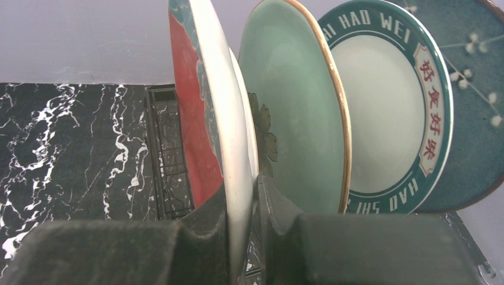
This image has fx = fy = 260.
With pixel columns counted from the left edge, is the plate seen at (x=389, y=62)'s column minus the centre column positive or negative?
positive

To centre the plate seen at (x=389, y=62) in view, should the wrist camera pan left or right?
right

